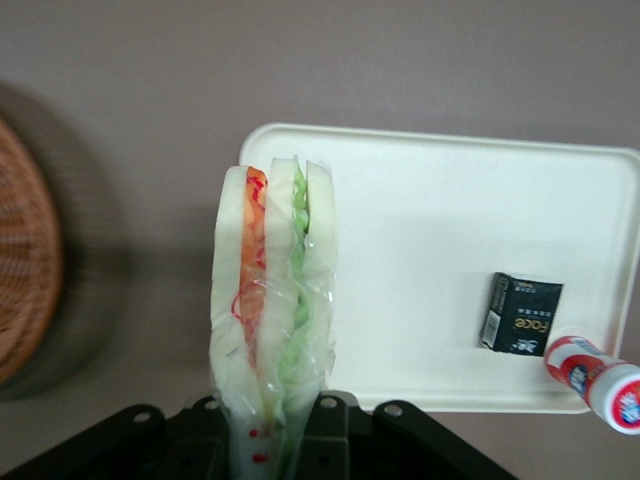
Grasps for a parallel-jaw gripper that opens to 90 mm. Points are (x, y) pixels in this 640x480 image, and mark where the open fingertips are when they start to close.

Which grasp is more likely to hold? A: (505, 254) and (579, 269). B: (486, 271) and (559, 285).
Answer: B

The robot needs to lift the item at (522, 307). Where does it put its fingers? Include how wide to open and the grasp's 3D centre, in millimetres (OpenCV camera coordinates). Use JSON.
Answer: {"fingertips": [[483, 349], [524, 266]], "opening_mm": 90, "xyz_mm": [174, 61, 373]}

